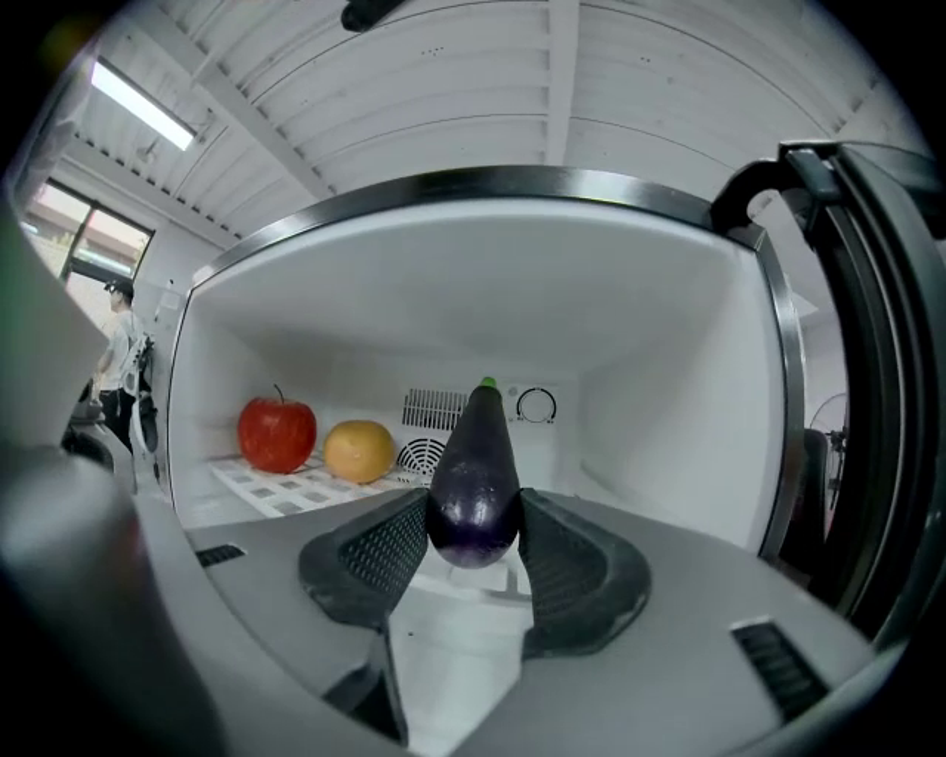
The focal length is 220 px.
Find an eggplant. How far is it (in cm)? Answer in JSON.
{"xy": [475, 476], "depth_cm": 10.0}
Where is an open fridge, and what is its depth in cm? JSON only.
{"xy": [673, 370], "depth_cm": 9.3}
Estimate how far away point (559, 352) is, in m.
0.18
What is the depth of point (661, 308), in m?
0.09
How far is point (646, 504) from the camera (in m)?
0.10
